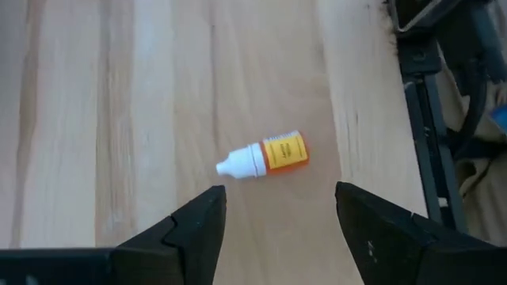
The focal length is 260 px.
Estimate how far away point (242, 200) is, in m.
0.137
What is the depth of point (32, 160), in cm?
14.4
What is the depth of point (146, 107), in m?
0.148
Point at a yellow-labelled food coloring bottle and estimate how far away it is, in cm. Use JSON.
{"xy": [275, 155], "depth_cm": 13.0}
